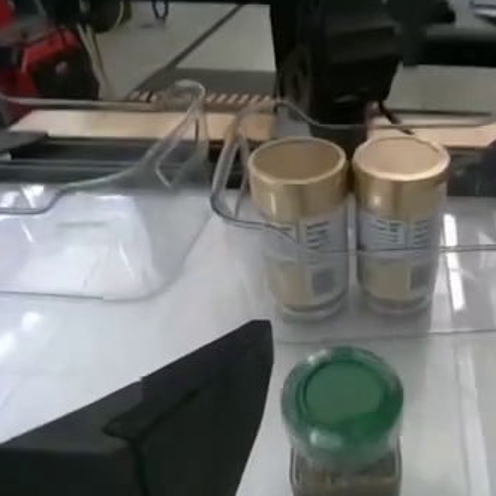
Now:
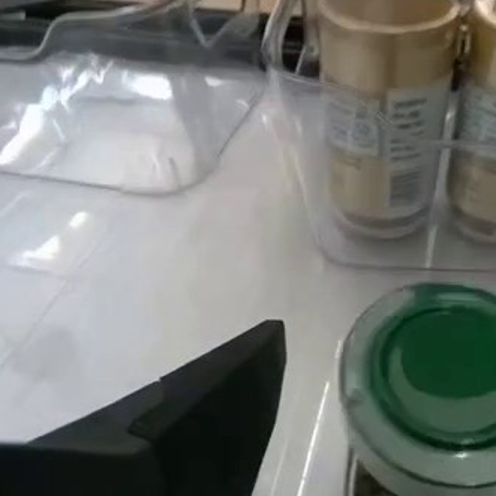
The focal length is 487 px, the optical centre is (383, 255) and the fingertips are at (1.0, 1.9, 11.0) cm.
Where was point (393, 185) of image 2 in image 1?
[314, 280]
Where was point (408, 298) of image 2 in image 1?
[320, 357]
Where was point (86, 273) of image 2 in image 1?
[74, 368]
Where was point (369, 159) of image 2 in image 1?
[293, 266]
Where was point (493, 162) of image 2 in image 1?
[384, 259]
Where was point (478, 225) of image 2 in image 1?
[384, 302]
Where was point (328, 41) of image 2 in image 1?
[256, 189]
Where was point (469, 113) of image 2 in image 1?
[362, 226]
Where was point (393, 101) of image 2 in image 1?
[305, 225]
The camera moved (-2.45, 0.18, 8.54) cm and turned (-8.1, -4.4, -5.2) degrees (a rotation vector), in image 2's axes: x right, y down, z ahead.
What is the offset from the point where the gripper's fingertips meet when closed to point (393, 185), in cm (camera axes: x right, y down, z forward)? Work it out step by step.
Match in image 1: (314, 280)
Lens distortion: small
With the camera's turn undone = (314, 280) rotated by (8.1, 4.4, 5.2) degrees = (353, 206)
Parallax in x = 353 - 393 = -40 px
Pixels from centre = 353 - 383 = -30 px
Depth = (focal length * move right - pixels from centre * move ahead) / parallax = (487 * (-2.45) - (-30) * 8.54) / (-40) = (-1193.15 - (-256.2)) / (-40) = -936.95 / (-40) = 23.4 cm
Right of the camera = (x - centre x) * depth / focal length = (393 - 383) * 23.4 / 487 = 0.5 cm
Down from the camera = (y - centre y) * depth / focal length = (185 - 255) * 23.4 / 487 = -3.4 cm
Offset = (right, down, depth) - fingertips = (0.5, -3.4, 23.4) - (1.0, 1.9, 11.0) = (-0.5, -5.3, 12.4) cm
Is that point where the fingertips would close? no
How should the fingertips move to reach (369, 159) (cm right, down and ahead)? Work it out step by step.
Match in image 1: (293, 266)
Lens distortion: small
With the camera's turn undone = (293, 266) rotated by (8.1, 4.4, 5.2) degrees = (333, 191)
Parallax in x = 333 - 369 = -36 px
Pixels from centre = 333 - 383 = -50 px
Depth = (focal length * move right - pixels from centre * move ahead) / parallax = (487 * (-2.45) - (-50) * 8.54) / (-36) = (-1193.15 - (-427)) / (-36) = -766.15 / (-36) = 21.3 cm
Right of the camera = (x - centre x) * depth / focal length = (369 - 383) * 21.3 / 487 = -0.6 cm
Down from the camera = (y - centre y) * depth / focal length = (159 - 255) * 21.3 / 487 = -4.2 cm
Offset = (right, down, depth) - fingertips = (-0.6, -4.2, 21.3) - (1.0, 1.9, 11.0) = (-1.6, -6.1, 10.3) cm
Is that point where the fingertips would close? no
